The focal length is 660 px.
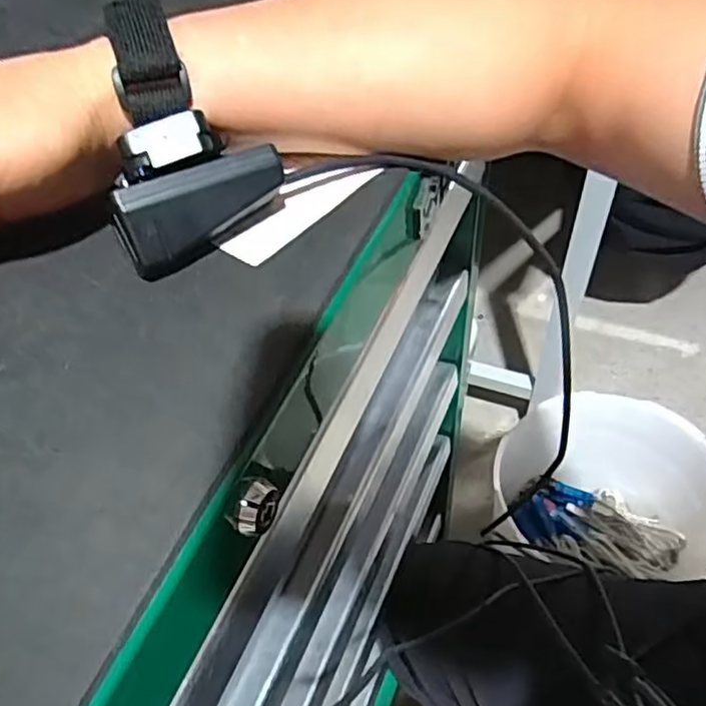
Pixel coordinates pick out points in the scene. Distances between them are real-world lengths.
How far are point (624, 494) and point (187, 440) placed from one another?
94.2 centimetres

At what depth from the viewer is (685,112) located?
11.26 inches

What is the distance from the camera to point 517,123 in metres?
0.314

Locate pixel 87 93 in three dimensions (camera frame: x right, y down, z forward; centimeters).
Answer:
(-9.9, -9.2, 26.5)

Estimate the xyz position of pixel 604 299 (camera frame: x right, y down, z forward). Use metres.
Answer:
(0.558, -0.098, 1.490)

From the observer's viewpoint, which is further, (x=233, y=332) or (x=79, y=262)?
(x=79, y=262)

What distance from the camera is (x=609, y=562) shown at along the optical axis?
0.925 meters

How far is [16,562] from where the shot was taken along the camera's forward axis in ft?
0.629

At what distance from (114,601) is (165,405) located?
0.072 m

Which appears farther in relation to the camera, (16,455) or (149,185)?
(149,185)

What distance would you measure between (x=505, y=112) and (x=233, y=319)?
0.153 metres

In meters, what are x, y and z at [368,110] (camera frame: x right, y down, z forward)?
(0.007, -0.097, 0.297)

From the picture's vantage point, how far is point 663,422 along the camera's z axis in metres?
0.908

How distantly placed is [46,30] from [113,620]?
1.410 ft

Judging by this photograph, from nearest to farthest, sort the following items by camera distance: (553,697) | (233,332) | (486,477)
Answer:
(233,332) < (553,697) < (486,477)

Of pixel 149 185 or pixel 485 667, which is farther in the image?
pixel 485 667

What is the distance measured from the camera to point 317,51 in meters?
0.291

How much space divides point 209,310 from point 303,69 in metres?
0.106

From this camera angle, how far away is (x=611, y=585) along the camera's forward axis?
51.5cm

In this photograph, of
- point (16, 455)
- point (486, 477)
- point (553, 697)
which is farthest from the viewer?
point (486, 477)

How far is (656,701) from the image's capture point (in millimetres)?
349

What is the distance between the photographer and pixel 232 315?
264mm

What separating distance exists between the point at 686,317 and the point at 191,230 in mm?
1399
